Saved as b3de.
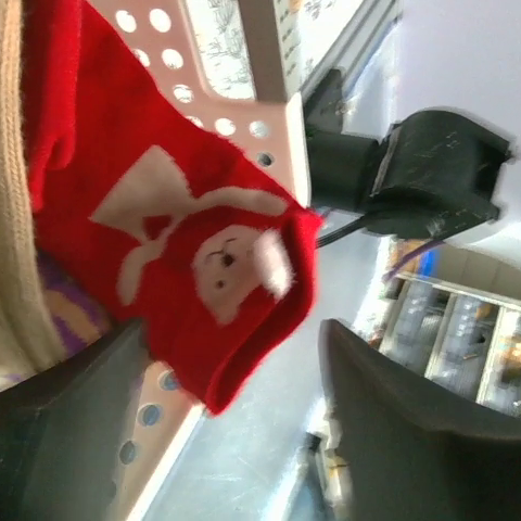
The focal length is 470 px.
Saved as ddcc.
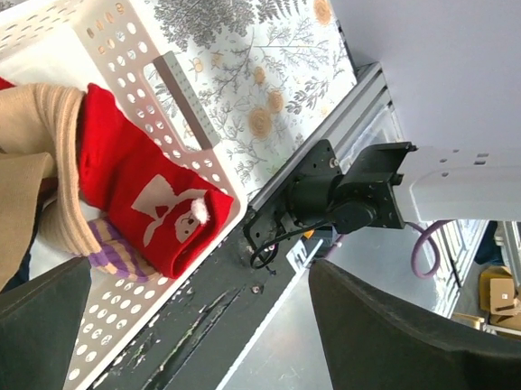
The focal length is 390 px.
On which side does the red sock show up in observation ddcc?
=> left
